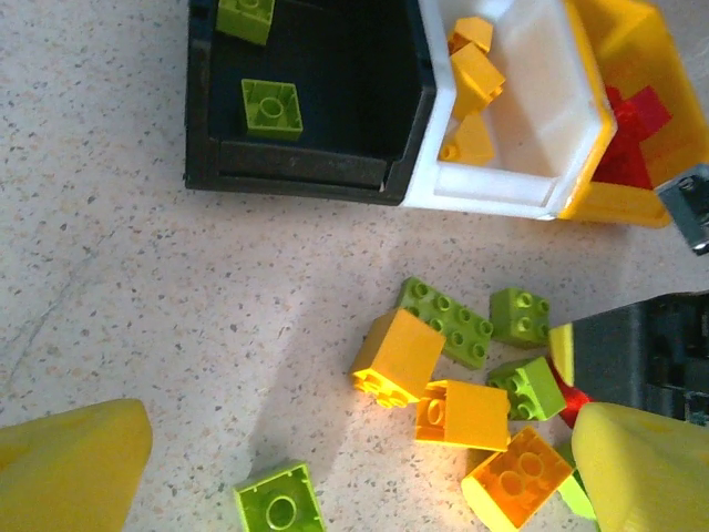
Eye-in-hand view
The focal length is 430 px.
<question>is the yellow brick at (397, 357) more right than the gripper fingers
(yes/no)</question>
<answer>yes</answer>
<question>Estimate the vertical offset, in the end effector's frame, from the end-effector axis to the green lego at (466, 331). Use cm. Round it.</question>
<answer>The gripper's vertical error to the green lego at (466, 331), expressed in its own frame, is 8 cm down.</answer>
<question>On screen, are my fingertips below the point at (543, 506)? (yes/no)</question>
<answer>No.</answer>
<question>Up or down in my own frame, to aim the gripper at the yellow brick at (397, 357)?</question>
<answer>Shift down.</answer>
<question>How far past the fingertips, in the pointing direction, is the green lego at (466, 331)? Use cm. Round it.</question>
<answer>About 15 cm along the axis.</answer>
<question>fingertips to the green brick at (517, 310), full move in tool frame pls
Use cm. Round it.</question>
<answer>The gripper should go 10 cm to the right, 8 cm down and 16 cm forward.</answer>
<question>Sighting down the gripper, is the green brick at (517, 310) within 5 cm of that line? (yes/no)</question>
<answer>no</answer>
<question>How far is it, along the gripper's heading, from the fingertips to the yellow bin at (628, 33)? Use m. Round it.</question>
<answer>0.35 m from the fingertips.</answer>
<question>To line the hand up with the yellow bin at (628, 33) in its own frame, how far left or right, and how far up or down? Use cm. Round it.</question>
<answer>The sideways and vertical offset from the gripper's axis to the yellow bin at (628, 33) is 23 cm to the right and 8 cm up.</answer>
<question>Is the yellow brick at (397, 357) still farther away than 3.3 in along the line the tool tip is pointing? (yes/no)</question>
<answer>yes</answer>
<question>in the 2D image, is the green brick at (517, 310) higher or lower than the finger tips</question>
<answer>In the 2D image, the green brick at (517, 310) appears higher than the finger tips.</answer>
